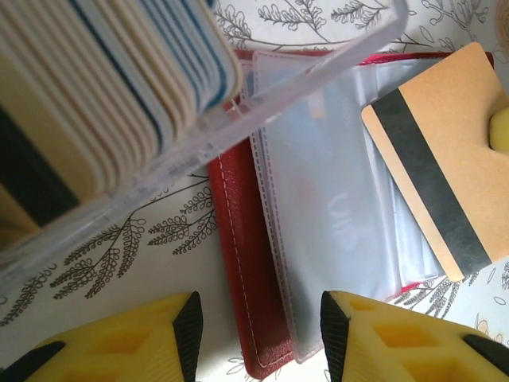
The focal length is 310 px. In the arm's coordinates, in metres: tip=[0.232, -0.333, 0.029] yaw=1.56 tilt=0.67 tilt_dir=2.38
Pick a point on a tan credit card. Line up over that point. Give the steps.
Tan credit card: pixel (428, 126)
Where the gripper would land: (249, 296)
Offset right in the image: about 0.076 m
Offset up in the image: about 0.061 m
Image right, in the arm's axes = (cos(yaw), sin(yaw)) = (cos(1.56), sin(1.56)) = (0.011, 1.000)
Image up, in the arm's axes = (-sin(yaw), cos(yaw)) = (-1.000, 0.011)
Move = offset right * image right + offset up * image up = 0.076 * (0.011, 1.000) + 0.061 * (-1.000, 0.011) = (-0.060, 0.077) m
Target = tip + move = (0.232, -0.333) + (-0.060, 0.077) = (0.172, -0.256) m
Distance to move = sqrt((-0.060)^2 + 0.077^2) = 0.098 m
Already lined up (within 0.02 m)? 0.098 >= 0.02, so no
